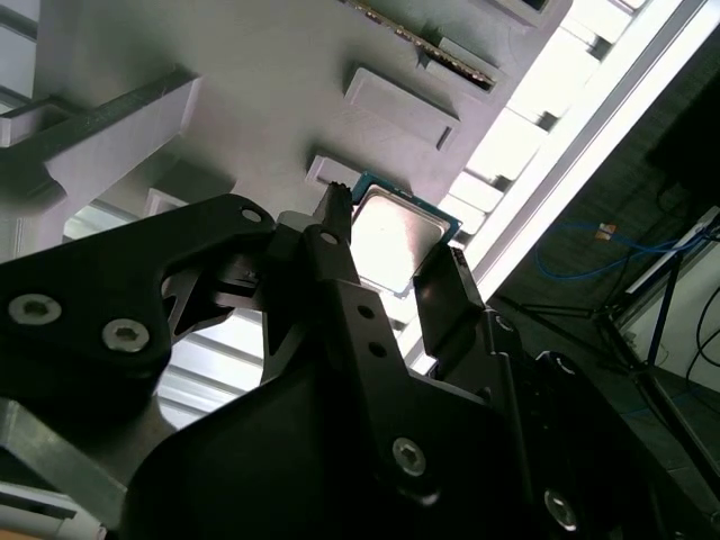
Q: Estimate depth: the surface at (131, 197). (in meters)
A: 0.257 meters
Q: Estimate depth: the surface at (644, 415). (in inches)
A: 63.9 inches
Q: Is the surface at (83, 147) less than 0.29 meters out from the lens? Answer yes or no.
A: yes
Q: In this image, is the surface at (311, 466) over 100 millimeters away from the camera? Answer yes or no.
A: no
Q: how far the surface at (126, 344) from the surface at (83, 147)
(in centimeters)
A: 10.2 centimeters
